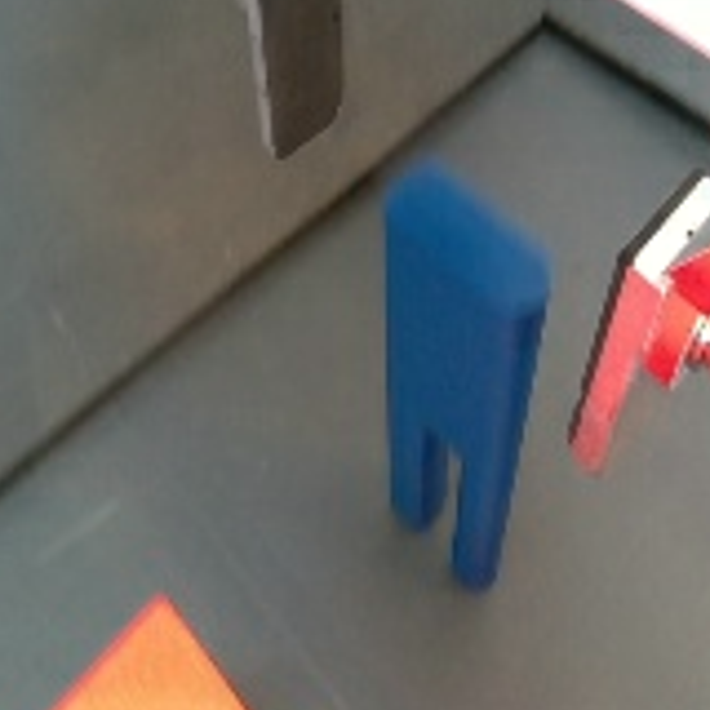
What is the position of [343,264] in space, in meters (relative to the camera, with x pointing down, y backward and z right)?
(-0.027, -0.285, -0.004)

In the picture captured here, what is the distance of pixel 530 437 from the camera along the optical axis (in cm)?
24.0

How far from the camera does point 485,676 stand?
20.1 cm

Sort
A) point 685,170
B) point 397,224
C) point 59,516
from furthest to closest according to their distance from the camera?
point 685,170
point 59,516
point 397,224

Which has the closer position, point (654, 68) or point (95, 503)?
point (95, 503)

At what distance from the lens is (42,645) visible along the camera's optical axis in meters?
0.213

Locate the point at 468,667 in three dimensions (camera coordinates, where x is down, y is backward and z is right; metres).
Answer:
(0.070, -0.202, 0.034)

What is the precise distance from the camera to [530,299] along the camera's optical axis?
138 millimetres

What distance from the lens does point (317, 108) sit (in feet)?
0.467

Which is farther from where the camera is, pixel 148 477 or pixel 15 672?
pixel 148 477

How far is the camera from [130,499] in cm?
23.7

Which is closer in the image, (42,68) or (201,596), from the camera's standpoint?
(201,596)

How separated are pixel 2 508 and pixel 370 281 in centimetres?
14.5

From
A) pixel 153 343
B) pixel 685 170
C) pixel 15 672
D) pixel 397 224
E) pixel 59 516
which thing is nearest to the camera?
pixel 397 224

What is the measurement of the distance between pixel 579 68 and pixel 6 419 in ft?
0.914

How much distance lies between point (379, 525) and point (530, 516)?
0.164 feet

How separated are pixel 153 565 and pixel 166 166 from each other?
4.26 inches

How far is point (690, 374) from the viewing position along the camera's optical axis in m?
0.250

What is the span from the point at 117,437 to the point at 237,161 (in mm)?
90

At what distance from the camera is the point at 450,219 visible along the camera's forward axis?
0.490 ft

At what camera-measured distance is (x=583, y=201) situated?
0.297 meters

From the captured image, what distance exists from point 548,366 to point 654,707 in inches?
3.83

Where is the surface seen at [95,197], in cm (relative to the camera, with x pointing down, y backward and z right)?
(-4.1, -24.7, -9.0)
